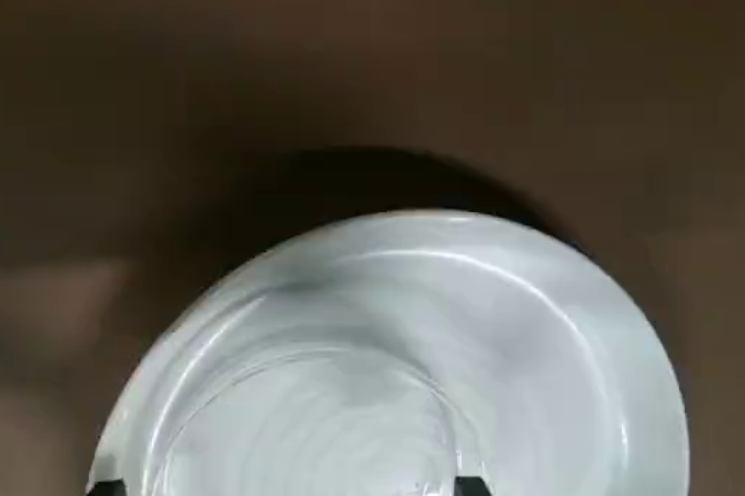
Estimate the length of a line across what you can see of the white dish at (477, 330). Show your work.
Actual span ≈ 17.7 cm
Edges: (103, 433), (683, 410)
Span in the image = √((683 − 103)² + (433 − 410)²) = 580 px
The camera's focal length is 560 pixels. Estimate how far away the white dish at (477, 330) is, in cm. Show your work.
Distance = focal length × actual span ÷ span in the image = 560 × 17.7 ÷ 580 = 17.1 cm
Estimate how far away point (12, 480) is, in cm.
15.7
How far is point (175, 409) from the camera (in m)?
0.158
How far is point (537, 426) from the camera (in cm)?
18.3
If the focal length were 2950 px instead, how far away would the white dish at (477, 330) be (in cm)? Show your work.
Distance = focal length × actual span ÷ span in the image = 2950 × 17.7 ÷ 580 = 90.0 cm
